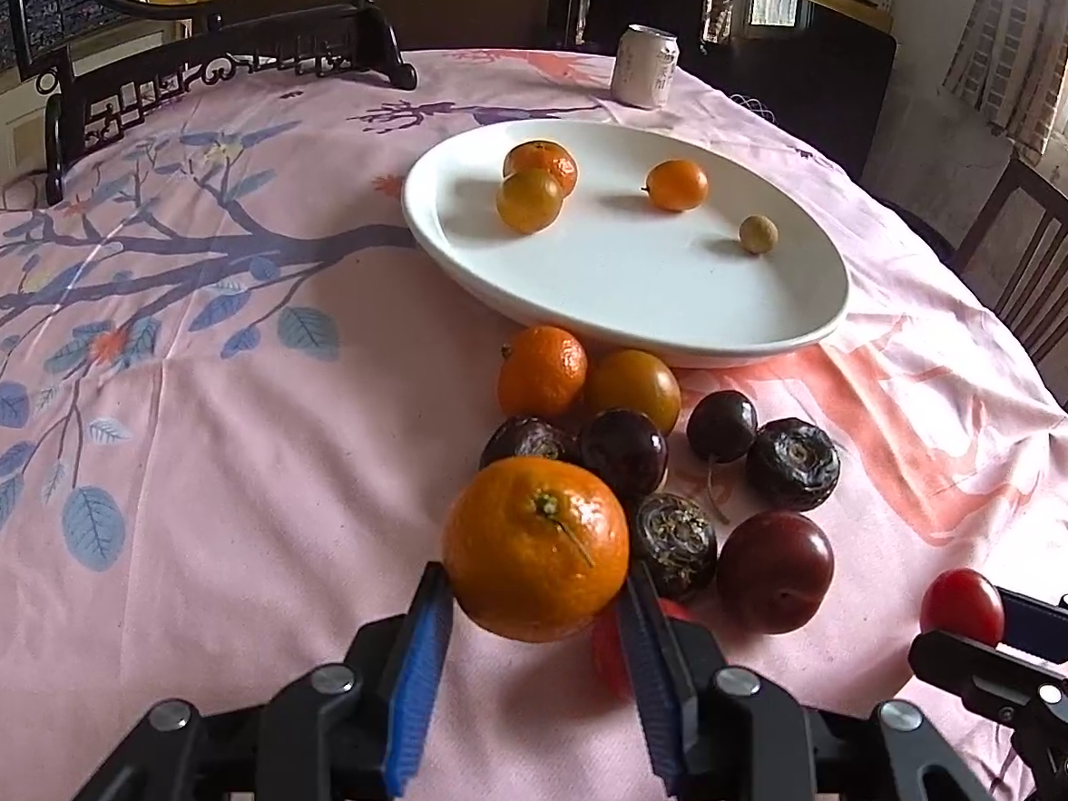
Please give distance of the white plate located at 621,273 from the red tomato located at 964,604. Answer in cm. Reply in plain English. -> Just about 22.6 centimeters.
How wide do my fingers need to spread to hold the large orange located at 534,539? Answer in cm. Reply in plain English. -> Approximately 3.8 centimeters.
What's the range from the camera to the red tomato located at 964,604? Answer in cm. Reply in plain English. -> It's 12.3 centimeters away.
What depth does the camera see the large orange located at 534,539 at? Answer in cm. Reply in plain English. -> It's roughly 10.3 centimeters from the lens.
